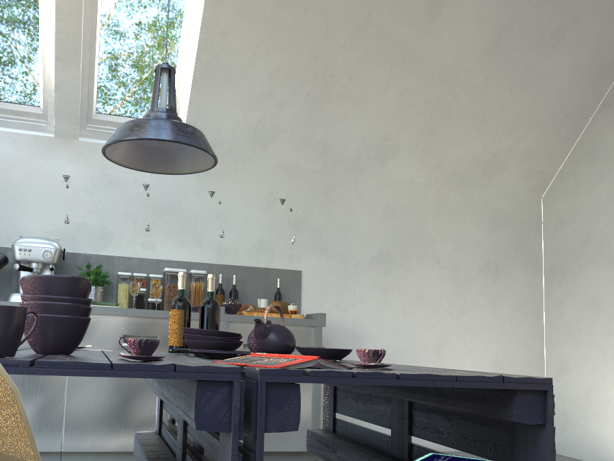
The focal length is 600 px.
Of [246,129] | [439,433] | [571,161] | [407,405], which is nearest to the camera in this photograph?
[439,433]

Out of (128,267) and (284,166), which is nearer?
(128,267)

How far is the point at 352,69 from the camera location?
4.75 m

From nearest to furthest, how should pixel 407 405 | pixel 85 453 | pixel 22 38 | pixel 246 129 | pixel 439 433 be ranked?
pixel 439 433 < pixel 407 405 < pixel 85 453 < pixel 22 38 < pixel 246 129

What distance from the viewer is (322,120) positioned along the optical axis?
16.2 feet

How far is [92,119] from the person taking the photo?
4.64 meters

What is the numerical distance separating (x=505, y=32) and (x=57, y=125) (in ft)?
11.4

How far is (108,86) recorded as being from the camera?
4551 millimetres

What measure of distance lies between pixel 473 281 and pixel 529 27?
6.99ft

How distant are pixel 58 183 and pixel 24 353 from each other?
10.2 ft

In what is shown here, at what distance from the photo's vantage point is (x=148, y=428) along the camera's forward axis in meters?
3.86

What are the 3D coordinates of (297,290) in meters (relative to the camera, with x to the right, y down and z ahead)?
(-0.09, 0.50, 4.96)

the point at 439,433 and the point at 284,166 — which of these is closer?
the point at 439,433

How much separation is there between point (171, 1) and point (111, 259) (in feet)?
6.31

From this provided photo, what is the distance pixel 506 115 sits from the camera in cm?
532

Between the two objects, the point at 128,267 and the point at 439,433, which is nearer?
the point at 439,433

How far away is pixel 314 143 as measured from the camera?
5.07 meters

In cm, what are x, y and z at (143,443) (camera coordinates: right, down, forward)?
(-65, 84, 226)

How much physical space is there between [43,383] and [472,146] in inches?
157

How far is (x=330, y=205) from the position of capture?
521 centimetres

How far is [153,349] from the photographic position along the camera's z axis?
141cm

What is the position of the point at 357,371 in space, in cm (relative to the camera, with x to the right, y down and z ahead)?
(12, 33, 139)

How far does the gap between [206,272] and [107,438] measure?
1444 mm
